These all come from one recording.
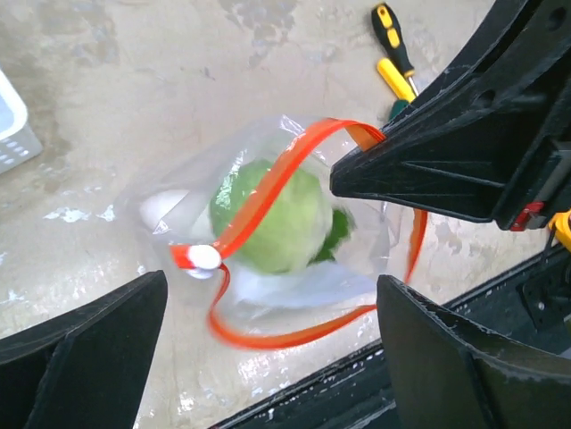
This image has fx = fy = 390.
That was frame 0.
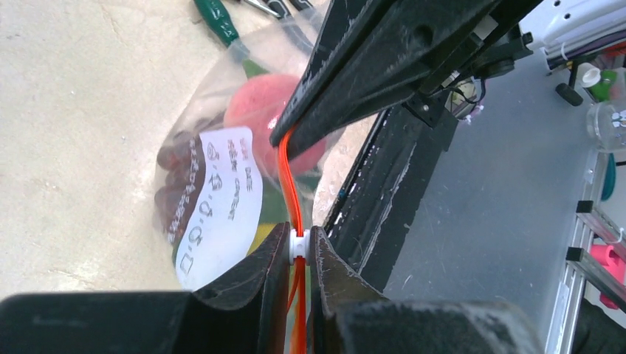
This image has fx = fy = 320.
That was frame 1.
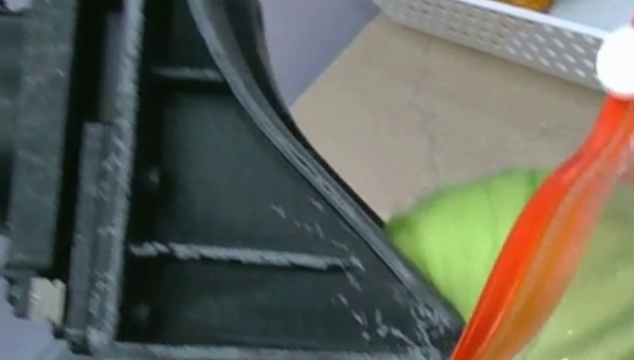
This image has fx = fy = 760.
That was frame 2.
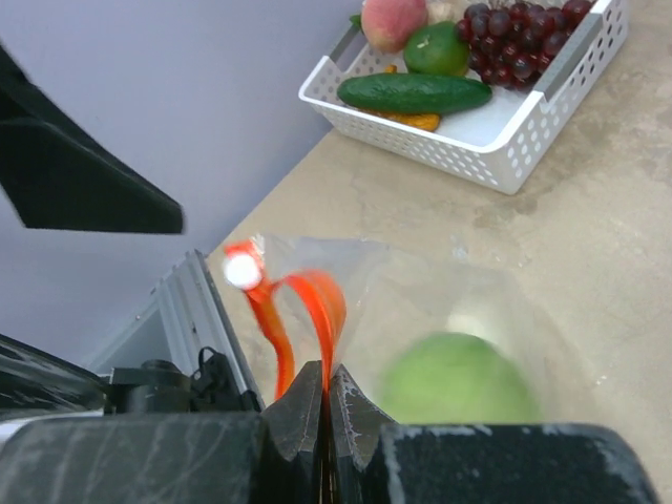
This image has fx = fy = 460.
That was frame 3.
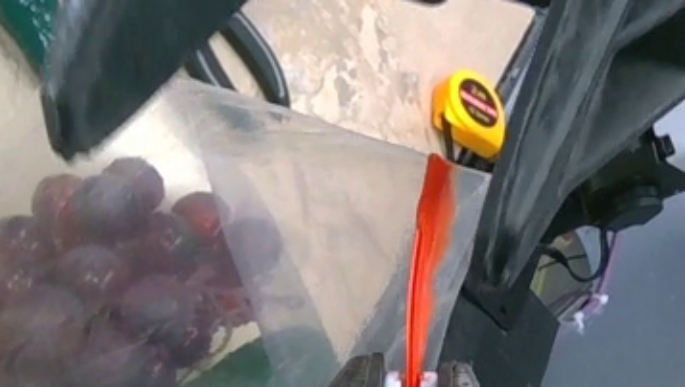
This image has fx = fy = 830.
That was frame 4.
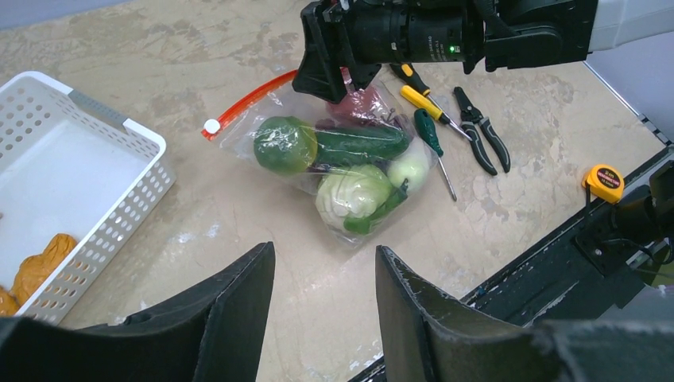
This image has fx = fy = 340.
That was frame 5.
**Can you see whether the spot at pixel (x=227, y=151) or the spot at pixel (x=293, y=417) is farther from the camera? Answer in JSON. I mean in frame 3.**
{"answer": "spot at pixel (x=227, y=151)"}

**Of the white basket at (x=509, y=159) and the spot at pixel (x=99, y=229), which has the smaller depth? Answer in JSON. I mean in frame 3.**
{"answer": "spot at pixel (x=99, y=229)"}

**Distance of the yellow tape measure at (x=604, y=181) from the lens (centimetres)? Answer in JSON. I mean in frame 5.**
{"answer_cm": 55.8}

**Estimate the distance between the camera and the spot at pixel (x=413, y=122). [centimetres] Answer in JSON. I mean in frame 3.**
{"answer_cm": 51.6}

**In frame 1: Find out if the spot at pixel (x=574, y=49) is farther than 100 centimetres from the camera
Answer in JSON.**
{"answer": false}

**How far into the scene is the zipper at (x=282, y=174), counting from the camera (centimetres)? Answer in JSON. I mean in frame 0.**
{"answer_cm": 18.2}

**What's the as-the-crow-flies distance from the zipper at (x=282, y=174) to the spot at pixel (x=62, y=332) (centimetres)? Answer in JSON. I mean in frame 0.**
{"answer_cm": 11.6}

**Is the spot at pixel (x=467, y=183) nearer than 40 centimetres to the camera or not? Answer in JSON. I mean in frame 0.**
{"answer": true}

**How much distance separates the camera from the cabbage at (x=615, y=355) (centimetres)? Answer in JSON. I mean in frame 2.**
{"answer_cm": 14.3}

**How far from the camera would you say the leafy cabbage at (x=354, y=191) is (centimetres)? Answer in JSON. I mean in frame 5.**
{"answer_cm": 40.6}

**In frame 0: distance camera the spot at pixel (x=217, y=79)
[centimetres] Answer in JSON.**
{"answer_cm": 45.4}

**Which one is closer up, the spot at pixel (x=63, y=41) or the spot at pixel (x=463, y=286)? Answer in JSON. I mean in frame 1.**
{"answer": "spot at pixel (x=63, y=41)"}

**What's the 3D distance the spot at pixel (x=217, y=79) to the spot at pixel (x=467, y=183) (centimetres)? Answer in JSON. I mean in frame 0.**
{"answer_cm": 34.8}

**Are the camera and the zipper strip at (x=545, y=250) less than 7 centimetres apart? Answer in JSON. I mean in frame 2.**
{"answer": false}

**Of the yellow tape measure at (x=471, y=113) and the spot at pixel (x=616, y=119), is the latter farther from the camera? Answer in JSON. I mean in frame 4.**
{"answer": false}

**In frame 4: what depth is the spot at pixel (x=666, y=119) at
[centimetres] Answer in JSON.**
{"answer_cm": 47.7}

